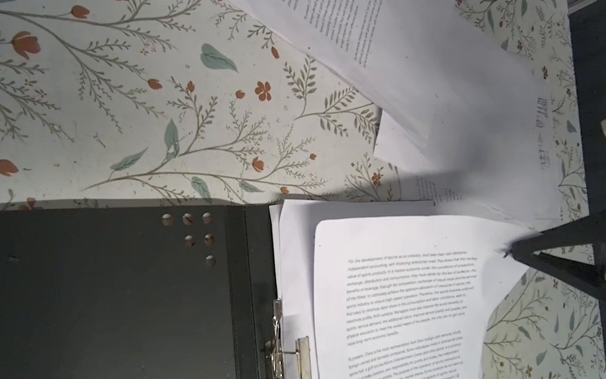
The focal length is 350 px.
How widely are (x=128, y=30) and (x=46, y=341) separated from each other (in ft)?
0.666

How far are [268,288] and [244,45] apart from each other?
18.9 centimetres

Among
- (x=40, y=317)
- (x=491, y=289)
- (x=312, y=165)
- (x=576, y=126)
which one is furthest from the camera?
(x=576, y=126)

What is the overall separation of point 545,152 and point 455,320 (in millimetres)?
315

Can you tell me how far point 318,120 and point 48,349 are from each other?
27.0 centimetres

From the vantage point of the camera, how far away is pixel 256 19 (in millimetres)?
318

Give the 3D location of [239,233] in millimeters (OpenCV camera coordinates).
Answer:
(-50, 33, 269)

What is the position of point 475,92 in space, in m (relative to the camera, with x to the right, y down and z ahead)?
(0.208, -0.109, 0.498)

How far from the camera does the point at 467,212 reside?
45.6cm

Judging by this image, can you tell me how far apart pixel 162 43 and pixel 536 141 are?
533 millimetres

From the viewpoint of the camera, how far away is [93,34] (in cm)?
23.6

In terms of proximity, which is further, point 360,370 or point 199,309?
point 360,370

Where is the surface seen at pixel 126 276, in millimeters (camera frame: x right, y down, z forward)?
(-117, 53, 215)

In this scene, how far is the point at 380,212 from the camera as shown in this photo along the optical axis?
14.38 inches

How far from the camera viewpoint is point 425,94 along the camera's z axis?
43.9cm

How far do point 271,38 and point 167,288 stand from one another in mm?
218

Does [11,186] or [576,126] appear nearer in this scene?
[11,186]

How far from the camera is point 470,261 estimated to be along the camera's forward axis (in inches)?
16.21

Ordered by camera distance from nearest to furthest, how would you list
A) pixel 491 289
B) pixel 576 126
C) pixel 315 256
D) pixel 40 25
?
pixel 40 25, pixel 315 256, pixel 491 289, pixel 576 126

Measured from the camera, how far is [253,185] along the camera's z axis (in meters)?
0.290

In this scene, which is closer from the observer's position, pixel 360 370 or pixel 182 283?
pixel 182 283

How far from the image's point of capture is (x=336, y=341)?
307mm

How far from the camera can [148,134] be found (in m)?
0.246
